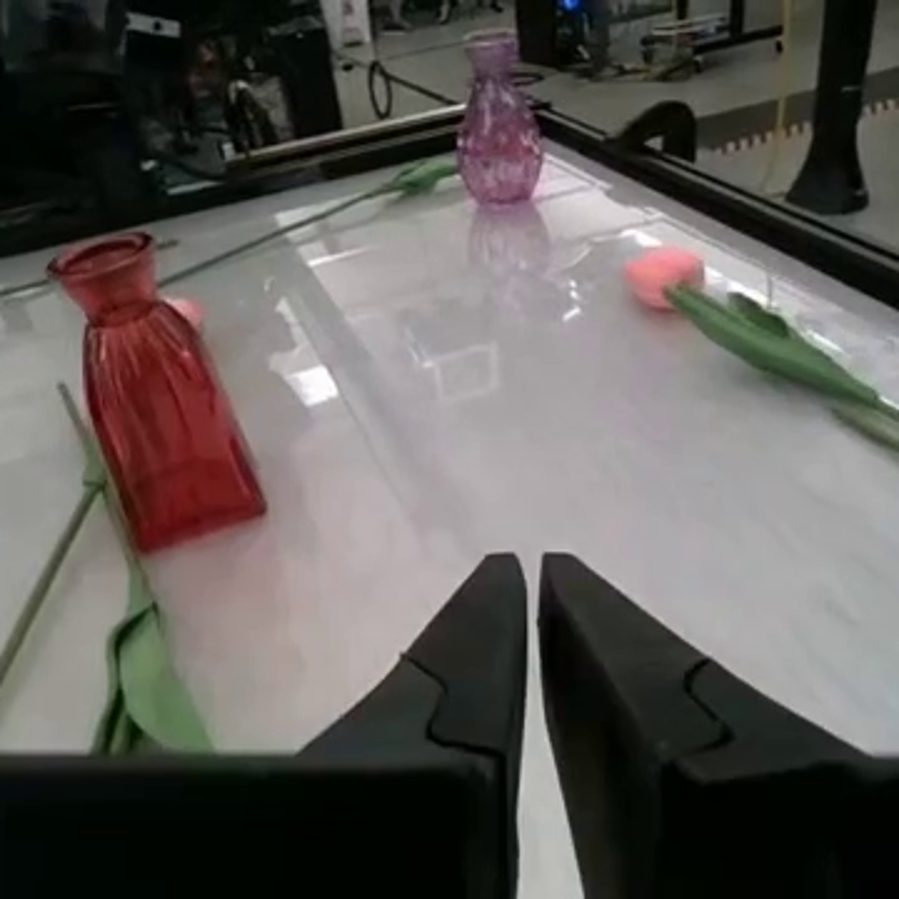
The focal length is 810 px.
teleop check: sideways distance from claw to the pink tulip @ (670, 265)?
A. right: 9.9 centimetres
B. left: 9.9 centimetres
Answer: A. right: 9.9 centimetres
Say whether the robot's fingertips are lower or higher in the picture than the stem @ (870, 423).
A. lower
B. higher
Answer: A. lower
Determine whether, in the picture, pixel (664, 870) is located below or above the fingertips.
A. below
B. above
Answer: A. below
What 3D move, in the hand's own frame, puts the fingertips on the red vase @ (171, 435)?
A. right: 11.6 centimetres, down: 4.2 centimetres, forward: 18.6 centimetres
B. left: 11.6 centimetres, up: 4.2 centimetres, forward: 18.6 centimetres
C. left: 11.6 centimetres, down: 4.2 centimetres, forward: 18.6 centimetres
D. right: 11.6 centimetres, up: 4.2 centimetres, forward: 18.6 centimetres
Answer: C. left: 11.6 centimetres, down: 4.2 centimetres, forward: 18.6 centimetres
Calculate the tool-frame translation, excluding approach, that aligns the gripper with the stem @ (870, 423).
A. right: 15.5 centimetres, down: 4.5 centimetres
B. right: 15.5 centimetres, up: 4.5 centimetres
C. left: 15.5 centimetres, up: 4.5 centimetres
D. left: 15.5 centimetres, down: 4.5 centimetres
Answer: A. right: 15.5 centimetres, down: 4.5 centimetres
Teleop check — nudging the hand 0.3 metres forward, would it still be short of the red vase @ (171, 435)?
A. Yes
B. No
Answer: B. No
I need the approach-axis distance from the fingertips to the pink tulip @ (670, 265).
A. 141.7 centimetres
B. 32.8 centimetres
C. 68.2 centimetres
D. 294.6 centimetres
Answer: B. 32.8 centimetres
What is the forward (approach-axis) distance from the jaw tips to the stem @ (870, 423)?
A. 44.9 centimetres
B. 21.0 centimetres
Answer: B. 21.0 centimetres
